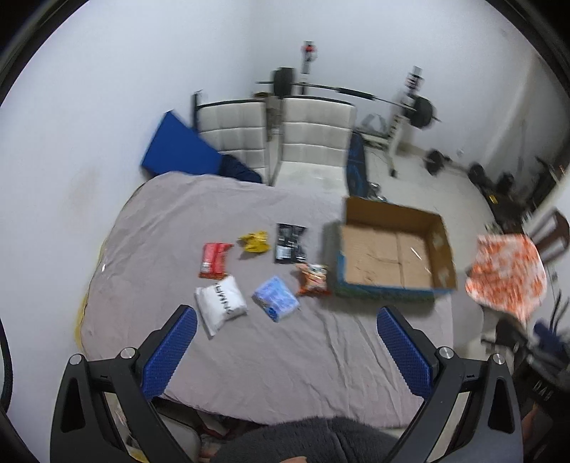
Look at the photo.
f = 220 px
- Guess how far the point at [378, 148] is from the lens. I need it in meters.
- 2.038 metres
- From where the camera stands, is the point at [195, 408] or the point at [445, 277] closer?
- the point at [195, 408]
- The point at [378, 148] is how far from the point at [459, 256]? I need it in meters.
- 1.368 metres
